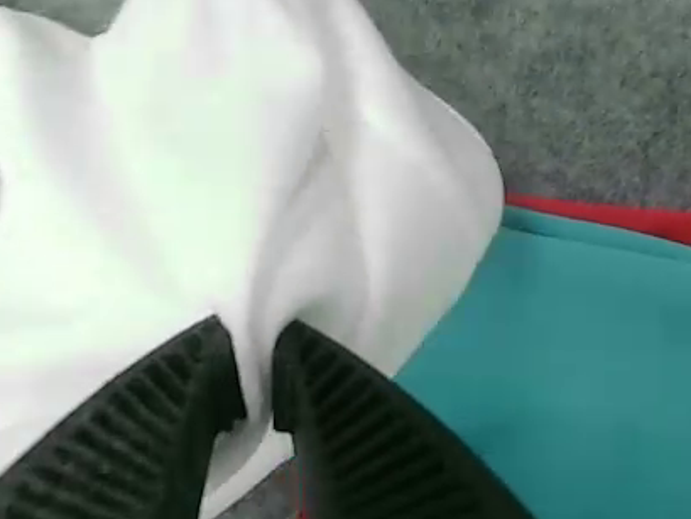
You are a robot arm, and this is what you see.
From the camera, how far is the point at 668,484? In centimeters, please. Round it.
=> Around 20 centimeters
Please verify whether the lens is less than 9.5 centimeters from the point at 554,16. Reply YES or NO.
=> NO
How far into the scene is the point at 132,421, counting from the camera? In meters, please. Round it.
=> Around 0.10 meters
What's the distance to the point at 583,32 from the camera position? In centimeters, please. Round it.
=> Around 23 centimeters
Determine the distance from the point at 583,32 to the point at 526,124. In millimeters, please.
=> Around 31 millimeters
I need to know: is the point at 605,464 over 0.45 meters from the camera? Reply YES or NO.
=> NO
